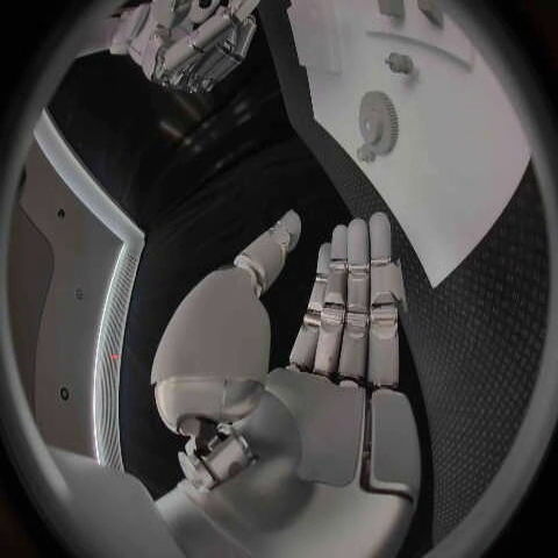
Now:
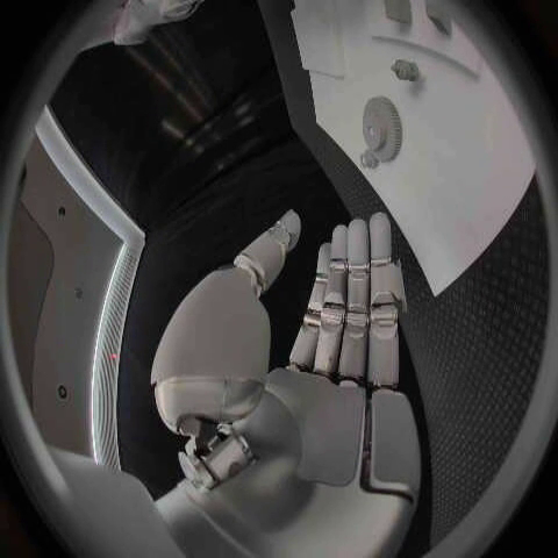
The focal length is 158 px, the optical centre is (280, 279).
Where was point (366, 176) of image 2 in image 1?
[364, 170]
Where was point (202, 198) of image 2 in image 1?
[201, 197]
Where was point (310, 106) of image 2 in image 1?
[308, 102]
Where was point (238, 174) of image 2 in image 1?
[237, 173]
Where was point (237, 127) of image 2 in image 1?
[236, 125]
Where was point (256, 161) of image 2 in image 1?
[254, 159]
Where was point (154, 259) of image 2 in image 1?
[153, 259]
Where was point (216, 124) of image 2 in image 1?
[215, 123]
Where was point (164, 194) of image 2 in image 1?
[163, 194]
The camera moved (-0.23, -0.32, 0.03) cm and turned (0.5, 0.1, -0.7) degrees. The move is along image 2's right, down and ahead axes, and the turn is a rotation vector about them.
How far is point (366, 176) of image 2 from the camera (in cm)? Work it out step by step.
Match in image 1: (364, 170)
Lens distortion: too large to triangulate
Estimated depth: about 20.3 cm
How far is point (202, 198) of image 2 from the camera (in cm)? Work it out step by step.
Match in image 1: (201, 197)
Lens distortion: too large to triangulate
Estimated depth: about 119.1 cm
